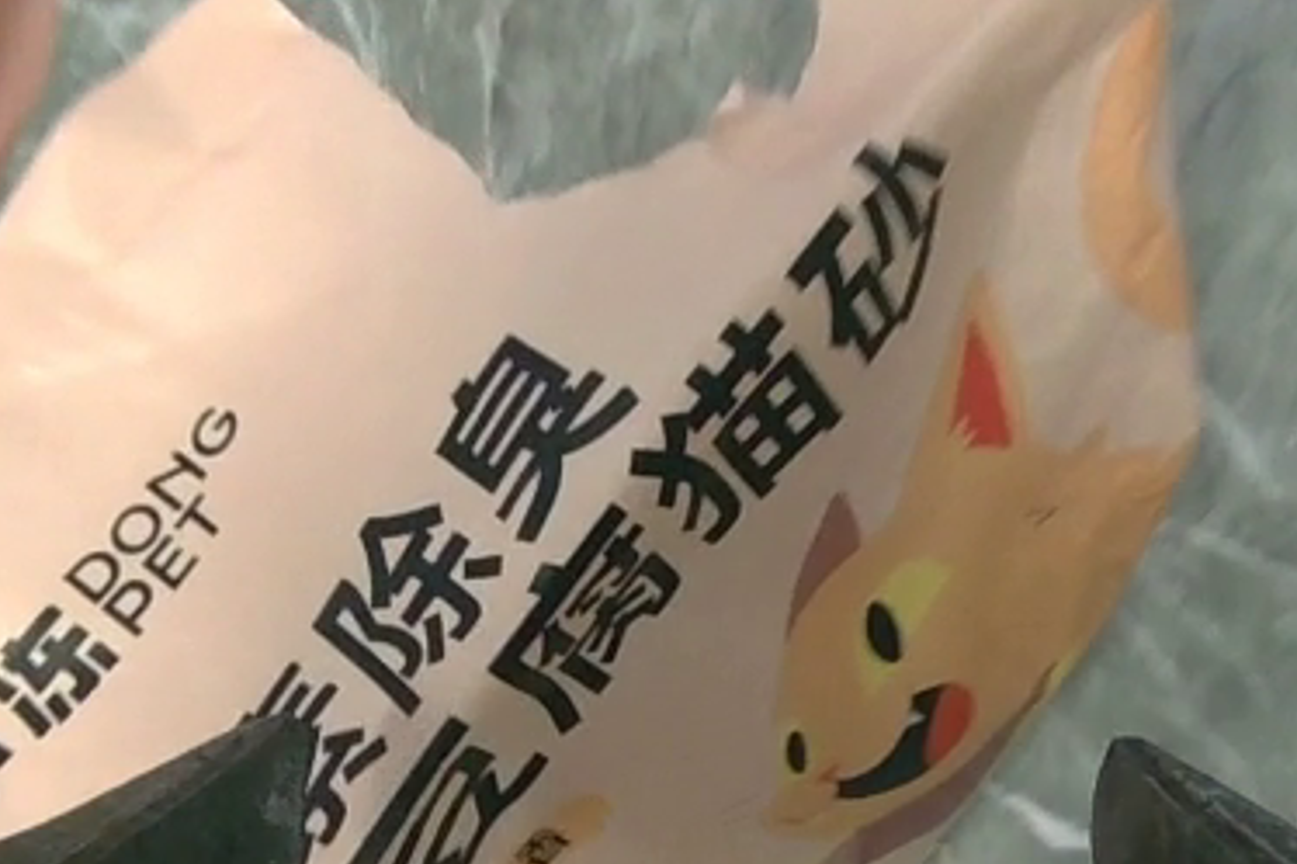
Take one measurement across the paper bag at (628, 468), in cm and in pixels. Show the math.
Physical span ≈ 19.1 cm
Opposite edges: (42, 155), (1048, 693)
Span in the image = sqrt((1048 - 42)^2 + (693 - 155)^2) = 1141 px
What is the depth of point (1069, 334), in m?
0.215
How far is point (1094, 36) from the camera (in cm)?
18.8
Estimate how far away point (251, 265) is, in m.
0.190
